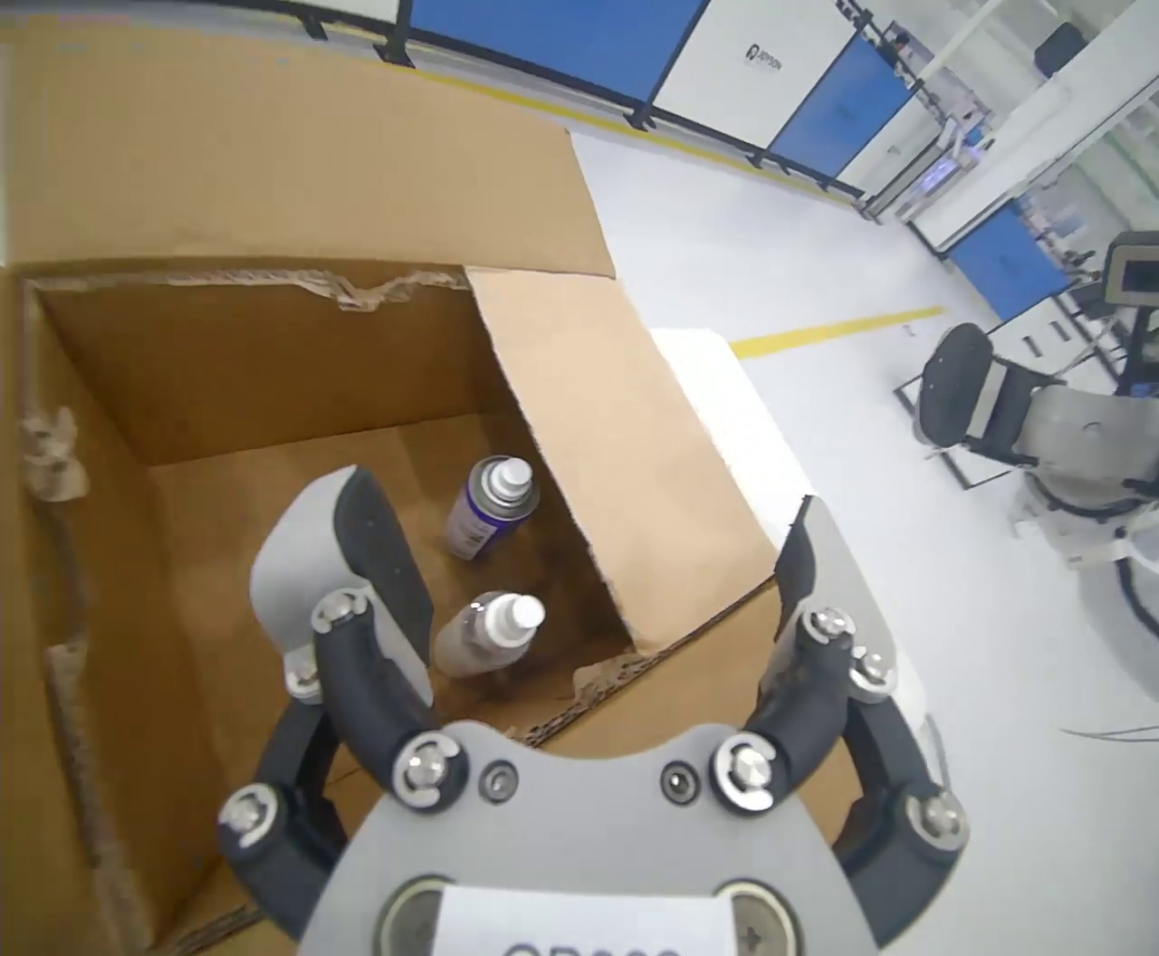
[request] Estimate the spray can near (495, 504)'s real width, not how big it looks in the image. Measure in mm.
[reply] 41
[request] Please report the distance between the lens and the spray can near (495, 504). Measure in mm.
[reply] 258
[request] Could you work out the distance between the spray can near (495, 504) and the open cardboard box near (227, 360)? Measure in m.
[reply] 0.162
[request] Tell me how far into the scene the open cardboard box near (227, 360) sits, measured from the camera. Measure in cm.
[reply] 22.0
